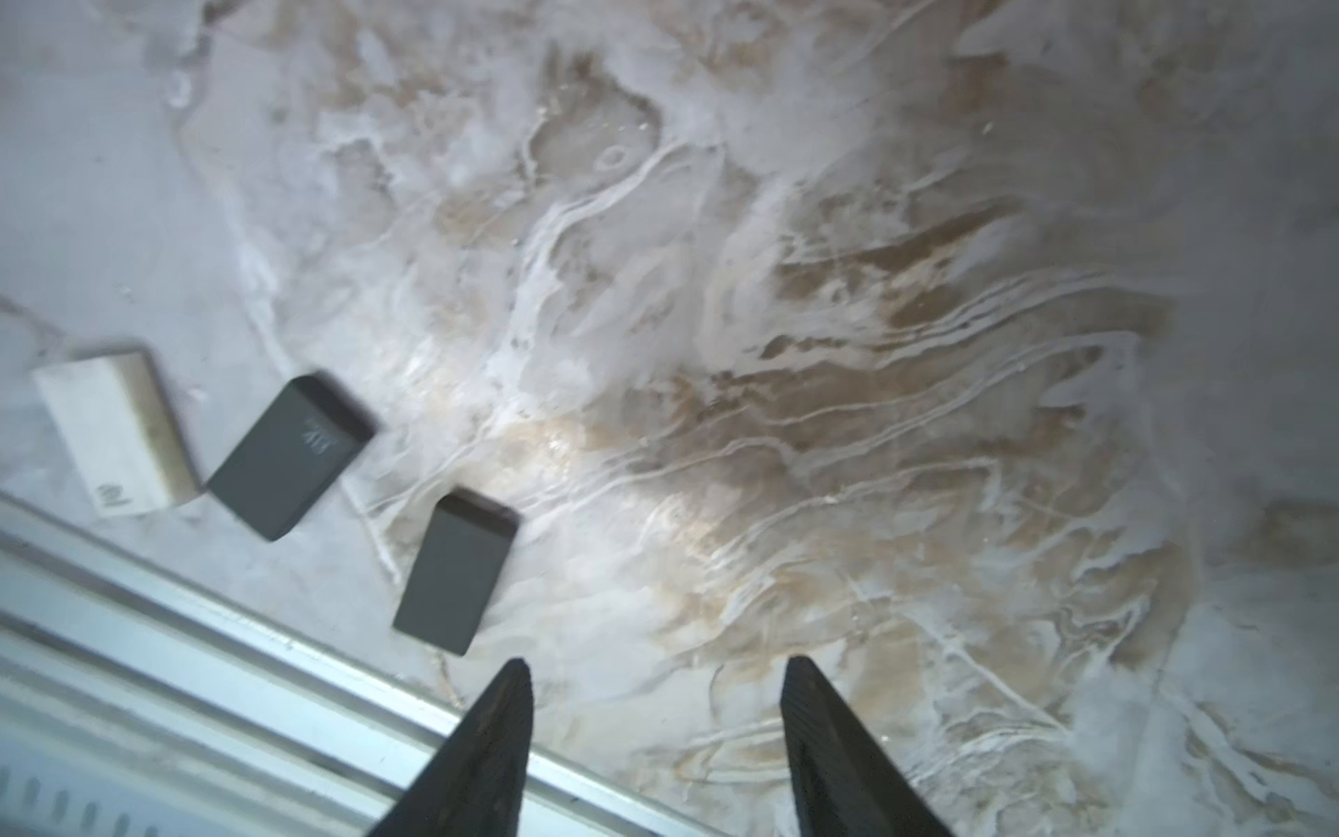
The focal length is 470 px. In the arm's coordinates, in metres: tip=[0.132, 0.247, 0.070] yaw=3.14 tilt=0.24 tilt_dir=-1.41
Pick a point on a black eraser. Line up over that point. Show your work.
Black eraser: at (309, 434)
Going straight down, the gripper lands at: (670, 540)
Offset right in the picture ≈ -0.104 m
Offset up in the picture ≈ 0.035 m
Picture right, in the arm's axes = (cos(yaw), sin(yaw)) = (cos(3.14), sin(3.14)) = (-1.000, 0.002)
Picture up, in the arm's axes = (-sin(yaw), cos(yaw)) = (-0.002, -1.000)
Move = offset right · picture right + offset up · picture up = -0.104 · (-1.000, 0.002) + 0.035 · (-0.002, -1.000) = (0.104, -0.035) m
Target = tip + move = (0.132, 0.247) + (0.104, -0.035) = (0.236, 0.212) m
Distance to move = √(0.104² + (-0.035)²) = 0.110 m
Lined up before moving (within 0.02 m)? 0.110 ≥ 0.02, so no
